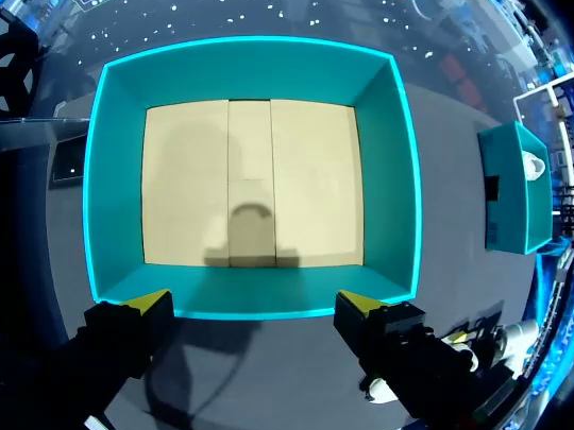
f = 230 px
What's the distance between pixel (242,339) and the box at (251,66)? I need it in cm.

41.2 centimetres

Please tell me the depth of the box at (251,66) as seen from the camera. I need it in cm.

23.8 centimetres

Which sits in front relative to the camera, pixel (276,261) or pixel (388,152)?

pixel (388,152)

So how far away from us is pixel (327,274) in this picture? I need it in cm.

30.6 centimetres

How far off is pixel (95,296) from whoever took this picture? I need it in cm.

17.2 centimetres

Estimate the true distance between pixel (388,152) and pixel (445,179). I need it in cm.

23.5 centimetres

